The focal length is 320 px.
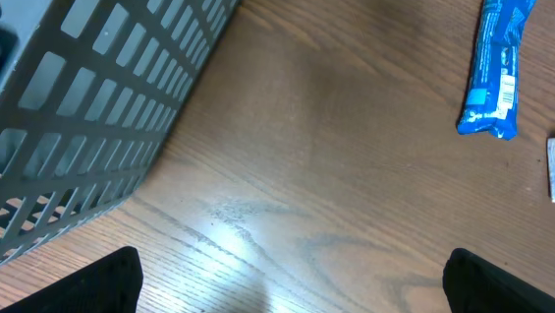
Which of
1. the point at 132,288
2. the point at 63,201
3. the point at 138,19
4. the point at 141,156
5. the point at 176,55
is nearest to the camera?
the point at 132,288

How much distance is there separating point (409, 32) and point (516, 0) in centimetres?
11.7

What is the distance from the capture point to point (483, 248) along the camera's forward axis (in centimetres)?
36.2

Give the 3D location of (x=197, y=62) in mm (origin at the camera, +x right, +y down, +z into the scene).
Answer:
(-82, -97, 333)

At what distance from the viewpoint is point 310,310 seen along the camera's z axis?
369 millimetres

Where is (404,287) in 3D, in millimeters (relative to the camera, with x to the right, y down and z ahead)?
(148, 153, 365)

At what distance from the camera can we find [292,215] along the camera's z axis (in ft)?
1.222

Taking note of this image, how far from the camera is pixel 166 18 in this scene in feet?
0.695

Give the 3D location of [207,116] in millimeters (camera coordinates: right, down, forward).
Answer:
(-82, -47, 379)

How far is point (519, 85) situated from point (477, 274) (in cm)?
39.2

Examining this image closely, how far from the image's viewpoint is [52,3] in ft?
0.364

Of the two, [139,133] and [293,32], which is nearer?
[139,133]

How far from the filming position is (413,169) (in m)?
0.368

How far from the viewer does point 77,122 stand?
0.176 meters

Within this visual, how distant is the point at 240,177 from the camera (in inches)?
14.80

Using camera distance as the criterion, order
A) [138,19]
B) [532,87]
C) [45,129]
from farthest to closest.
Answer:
[532,87], [138,19], [45,129]

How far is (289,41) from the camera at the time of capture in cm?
37.8

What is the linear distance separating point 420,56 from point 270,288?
0.326 metres

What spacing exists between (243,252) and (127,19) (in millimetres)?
277

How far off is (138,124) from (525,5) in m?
0.424

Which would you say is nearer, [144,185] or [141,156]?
[141,156]

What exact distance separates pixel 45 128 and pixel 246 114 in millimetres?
239

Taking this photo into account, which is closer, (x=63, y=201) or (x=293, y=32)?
(x=63, y=201)
